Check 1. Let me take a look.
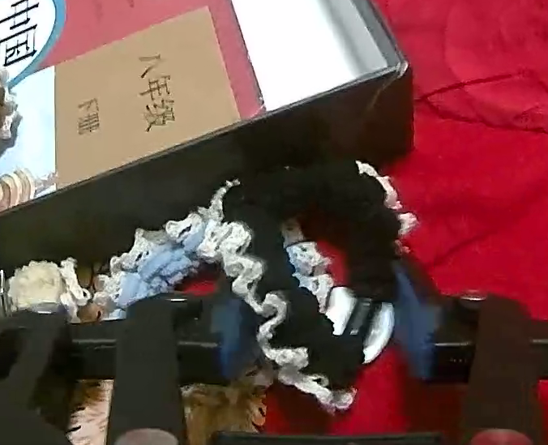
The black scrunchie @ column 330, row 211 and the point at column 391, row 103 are 42 mm apart.
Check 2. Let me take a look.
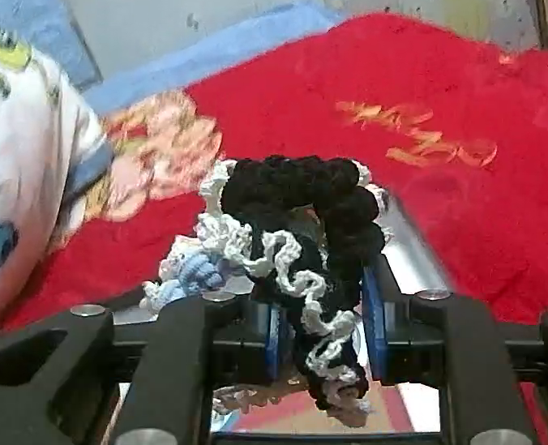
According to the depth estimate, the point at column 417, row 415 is 270 mm from the camera.
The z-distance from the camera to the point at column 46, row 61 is 635 mm.
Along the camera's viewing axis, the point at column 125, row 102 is 894 mm out.
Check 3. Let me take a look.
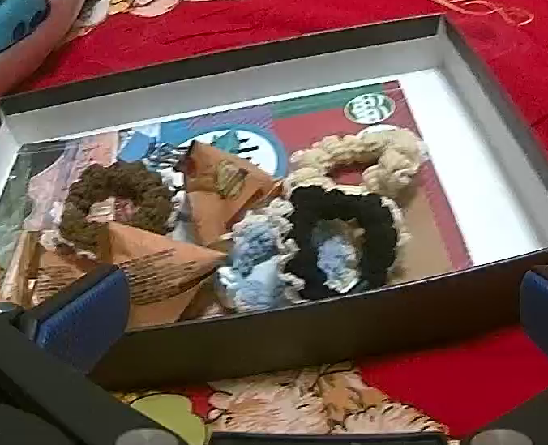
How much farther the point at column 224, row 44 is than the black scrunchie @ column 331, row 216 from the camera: 211 mm.
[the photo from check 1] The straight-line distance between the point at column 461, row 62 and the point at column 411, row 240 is 74 mm.
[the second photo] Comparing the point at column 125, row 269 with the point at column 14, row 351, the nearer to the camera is the point at column 14, row 351.
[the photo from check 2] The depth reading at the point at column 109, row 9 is 1148 mm.
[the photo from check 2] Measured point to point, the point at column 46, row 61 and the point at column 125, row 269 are 292 mm apart.
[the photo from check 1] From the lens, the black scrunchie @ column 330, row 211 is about 153 mm away.
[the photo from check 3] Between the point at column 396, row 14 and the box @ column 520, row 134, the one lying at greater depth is the point at column 396, row 14.
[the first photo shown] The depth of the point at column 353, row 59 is 216 mm.
